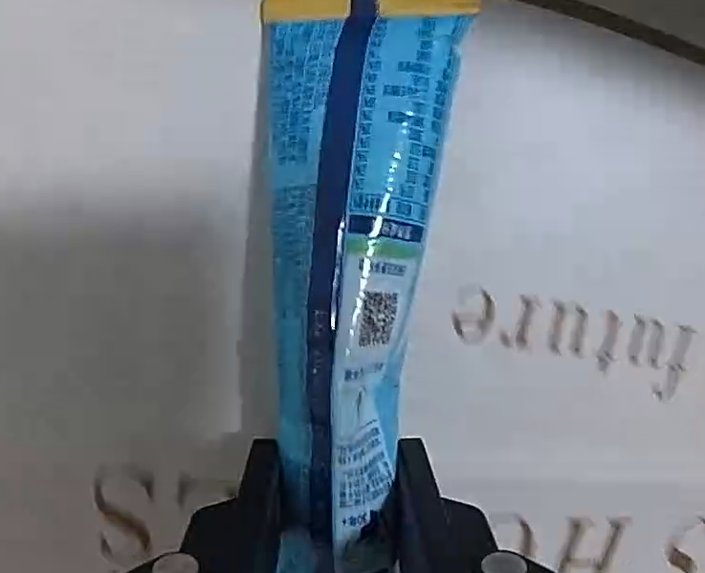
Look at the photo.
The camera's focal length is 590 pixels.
What's the distance to the long blue snack packet at (363, 264) from the camera position? Give it in centimetres. 10.0
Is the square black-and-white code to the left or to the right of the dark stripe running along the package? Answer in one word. Right
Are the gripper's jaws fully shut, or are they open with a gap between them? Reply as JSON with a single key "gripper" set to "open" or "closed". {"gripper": "open"}
At what distance from the camera does the surface at (571, 516) appear? Give it in centimetres. 13.0
How long would a straight line from the surface at (162, 494) to the long blue snack packet at (363, 264) be? Give it in centimetres. 7.1
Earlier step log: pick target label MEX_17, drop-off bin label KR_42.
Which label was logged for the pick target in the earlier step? MEX_17
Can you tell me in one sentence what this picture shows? A black two-fingered gripper has its jaws around one end of a blue tube-like package with a dark blue stripe and a QR code, above a white surface with upside-down lettering.
